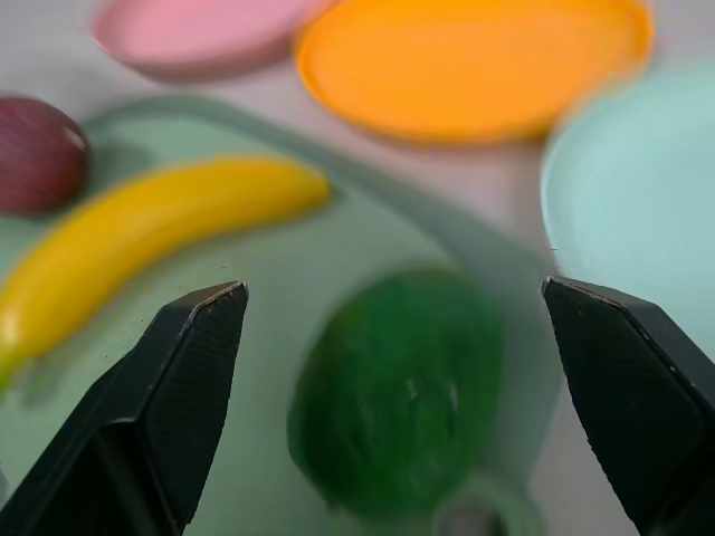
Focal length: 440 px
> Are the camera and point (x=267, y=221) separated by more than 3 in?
yes
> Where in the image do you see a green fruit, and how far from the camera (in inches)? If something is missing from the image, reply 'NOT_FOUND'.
(x=396, y=391), 5 in
